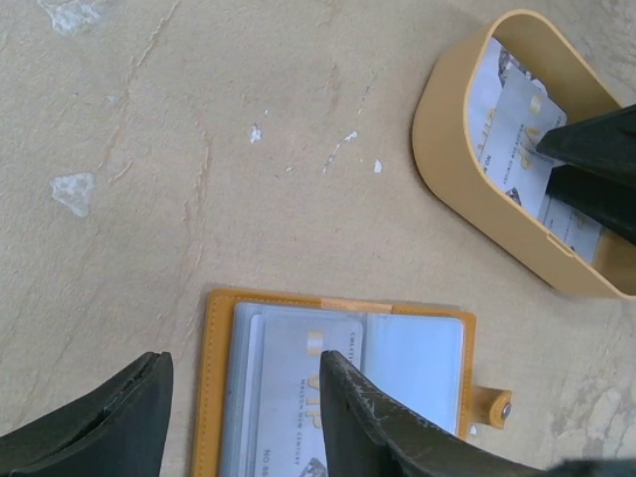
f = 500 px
Query: Right or left? Which way must the tan tray at (x=622, y=274) be moved for it to appear horizontally centred in the photo?
Result: Left
Query: Moving the tan tray at (x=622, y=274) toward the pale credit card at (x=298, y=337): is that a move to the left or to the right in this view?
Result: Left
